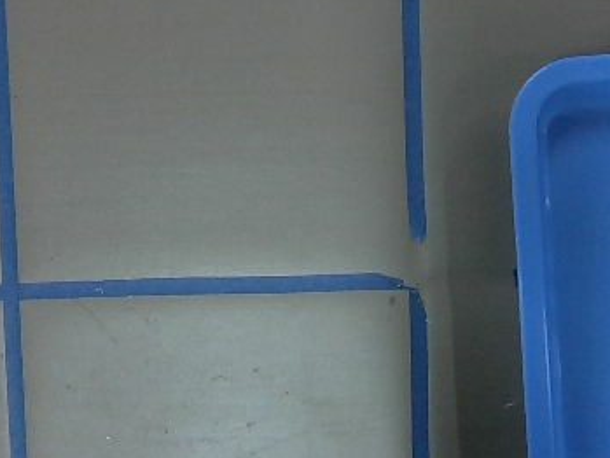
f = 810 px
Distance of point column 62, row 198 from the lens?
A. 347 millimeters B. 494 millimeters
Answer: B
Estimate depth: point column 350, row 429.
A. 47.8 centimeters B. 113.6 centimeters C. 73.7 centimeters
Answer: A
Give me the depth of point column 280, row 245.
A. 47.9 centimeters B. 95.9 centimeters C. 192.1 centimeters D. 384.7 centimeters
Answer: A
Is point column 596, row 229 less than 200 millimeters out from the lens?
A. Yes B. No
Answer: B
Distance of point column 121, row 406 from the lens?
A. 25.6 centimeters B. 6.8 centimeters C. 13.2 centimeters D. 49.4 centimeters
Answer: D
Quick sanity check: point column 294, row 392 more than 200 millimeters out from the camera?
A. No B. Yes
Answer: B
